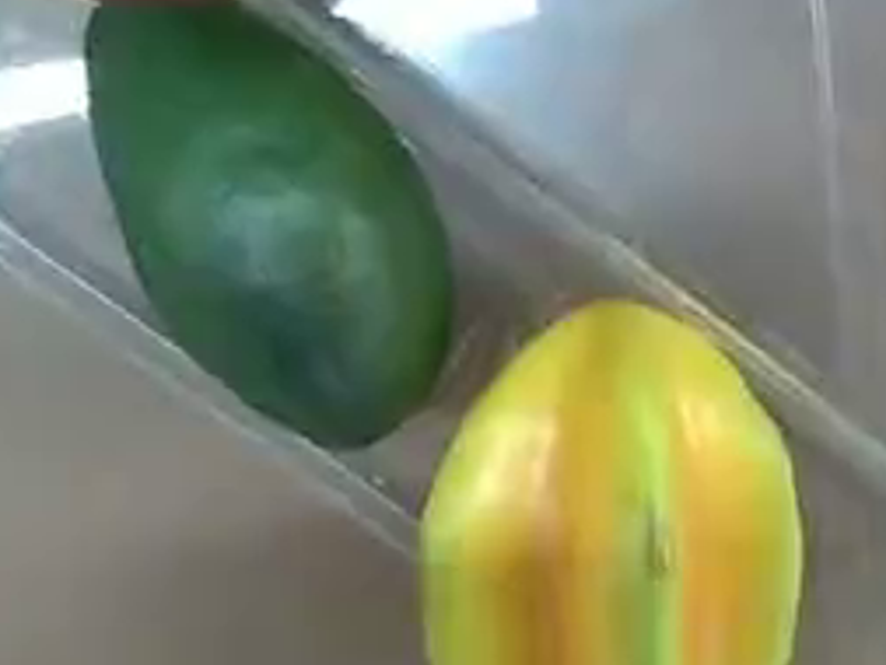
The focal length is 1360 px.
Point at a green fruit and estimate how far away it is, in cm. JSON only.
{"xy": [278, 215], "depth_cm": 23.9}
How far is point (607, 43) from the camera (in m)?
0.320
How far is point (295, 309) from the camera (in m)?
0.242
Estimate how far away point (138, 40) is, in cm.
24.9
